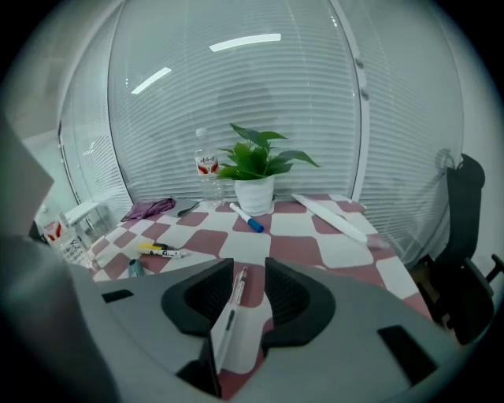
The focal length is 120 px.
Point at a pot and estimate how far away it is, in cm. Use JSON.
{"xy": [254, 195], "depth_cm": 25.8}
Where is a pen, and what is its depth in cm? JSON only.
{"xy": [234, 296], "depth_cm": 12.5}
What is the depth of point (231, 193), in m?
0.417
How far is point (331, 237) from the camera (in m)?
0.195
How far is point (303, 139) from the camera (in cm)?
32.4
